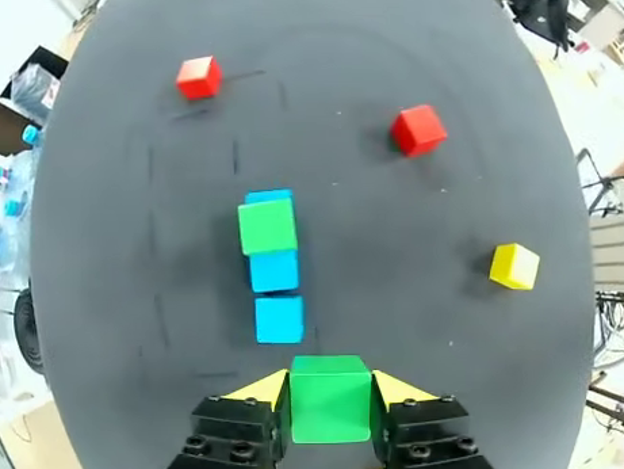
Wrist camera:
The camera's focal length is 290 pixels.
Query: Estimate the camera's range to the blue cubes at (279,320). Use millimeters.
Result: 182 mm
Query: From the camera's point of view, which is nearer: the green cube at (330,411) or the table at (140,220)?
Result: the green cube
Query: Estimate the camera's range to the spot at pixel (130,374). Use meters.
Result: 0.204 m
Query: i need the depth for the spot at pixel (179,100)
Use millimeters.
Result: 242 mm
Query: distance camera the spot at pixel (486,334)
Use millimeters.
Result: 205 mm
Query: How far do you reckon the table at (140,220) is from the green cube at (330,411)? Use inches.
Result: 8.9 in
